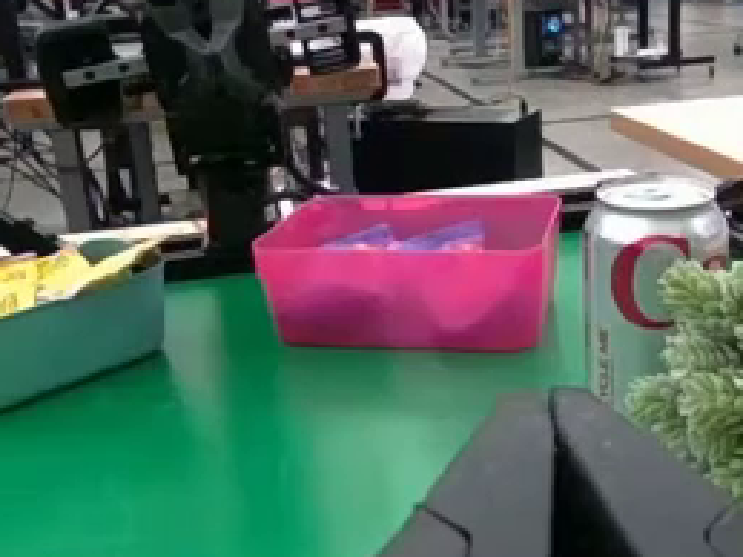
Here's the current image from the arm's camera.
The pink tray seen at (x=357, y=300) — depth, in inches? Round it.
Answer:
23 inches
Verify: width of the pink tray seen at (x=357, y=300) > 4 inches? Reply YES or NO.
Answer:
YES
